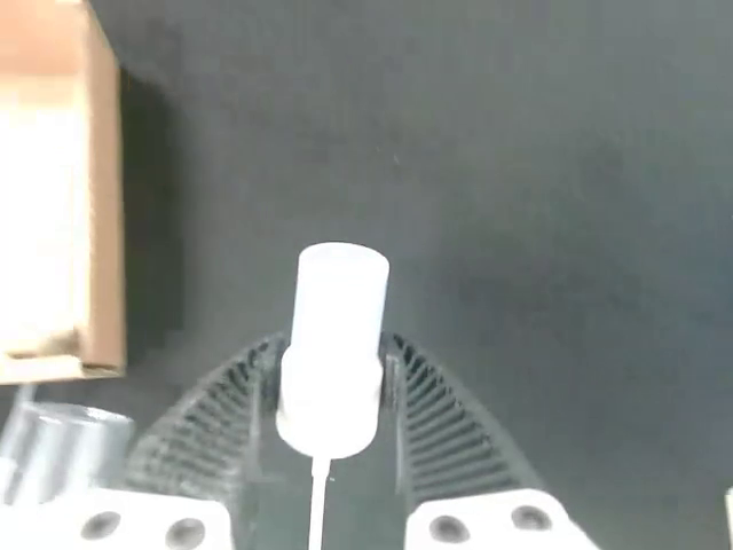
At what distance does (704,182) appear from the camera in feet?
0.924

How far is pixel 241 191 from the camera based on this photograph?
252mm

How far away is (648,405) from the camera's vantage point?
0.261m

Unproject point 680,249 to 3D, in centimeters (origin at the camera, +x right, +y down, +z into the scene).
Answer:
(16.8, -1.1, 27.3)

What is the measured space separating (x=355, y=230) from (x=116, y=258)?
11.2 centimetres

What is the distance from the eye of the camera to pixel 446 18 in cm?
28.3

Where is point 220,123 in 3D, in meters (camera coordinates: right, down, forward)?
(-0.069, -0.072, 0.258)

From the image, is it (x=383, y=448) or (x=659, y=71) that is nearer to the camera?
(x=383, y=448)

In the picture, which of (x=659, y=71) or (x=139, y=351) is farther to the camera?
(x=659, y=71)

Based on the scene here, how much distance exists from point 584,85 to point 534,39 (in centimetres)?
3.7

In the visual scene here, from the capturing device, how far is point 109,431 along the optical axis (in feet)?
0.751

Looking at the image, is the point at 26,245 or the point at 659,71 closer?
the point at 26,245

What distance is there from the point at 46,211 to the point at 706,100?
35.4 centimetres

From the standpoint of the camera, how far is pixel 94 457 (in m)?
0.225

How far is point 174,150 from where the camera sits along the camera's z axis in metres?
0.252

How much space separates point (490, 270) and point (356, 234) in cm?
6.9

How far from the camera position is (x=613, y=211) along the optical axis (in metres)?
0.272

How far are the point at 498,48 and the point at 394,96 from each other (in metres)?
0.066

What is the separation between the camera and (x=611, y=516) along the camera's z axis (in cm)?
25.2

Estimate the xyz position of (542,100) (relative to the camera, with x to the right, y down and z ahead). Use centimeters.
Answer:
(9.8, -9.1, 28.1)

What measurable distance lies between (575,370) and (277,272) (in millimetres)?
153
